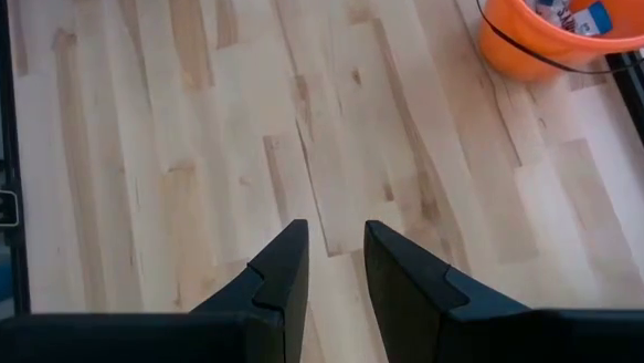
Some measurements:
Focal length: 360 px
What distance is there between the spot at (514, 106) and the spot at (286, 110)? In cm, please.
=> 26.3 cm
Estimate the distance from the camera to the spot at (629, 136). In cm, please.
=> 39.8 cm
How far away from the viewer does the spot at (289, 65) sit? In cm, please.
=> 44.4 cm
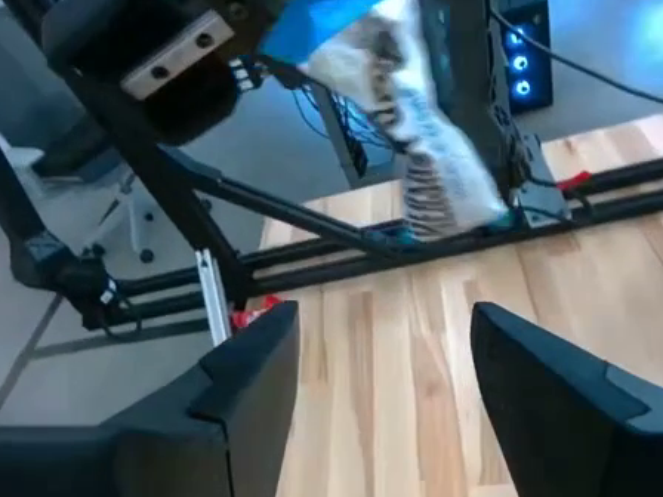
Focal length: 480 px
What distance is there between the spot at (156, 407) and the spot at (496, 482)? In cm, please.
=> 43.5 cm
Estimate the distance from the camera to the spot at (496, 482). In cm, please.
=> 41.7 cm
How far away from the viewer does the spot at (156, 407) sit? In cm, please.
=> 6.2 cm
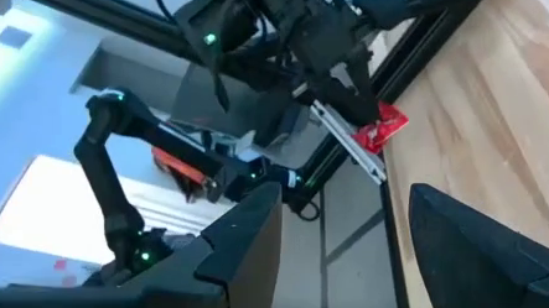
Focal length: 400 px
What distance is there between the spot at (11, 158) and the spot at (4, 252)? In cm, please.
=> 83.6 cm
Estimate the distance from the camera to the spot at (474, 58). In cm, please.
=> 44.0 cm
How far away from the viewer does the spot at (21, 26) sit? In cm, please.
=> 445.1 cm
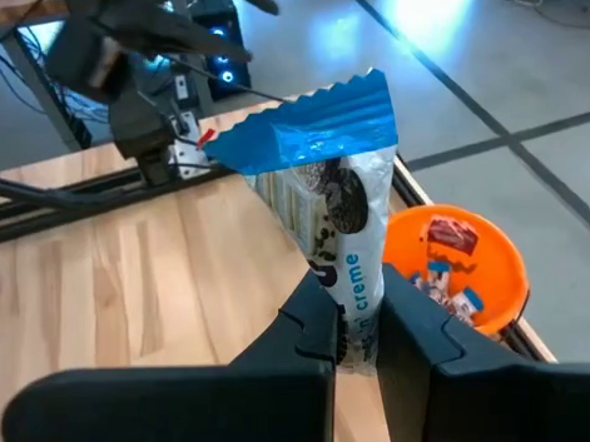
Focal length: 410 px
What distance is there between the spot at (63, 192) and the spot at (429, 119)? In cm, please.
=> 192.9 cm
Estimate the distance from the camera to the spot at (534, 103). In cm, please.
=> 218.3 cm
How far away from the viewer does the spot at (506, 19) sit? In cm, please.
=> 288.0 cm
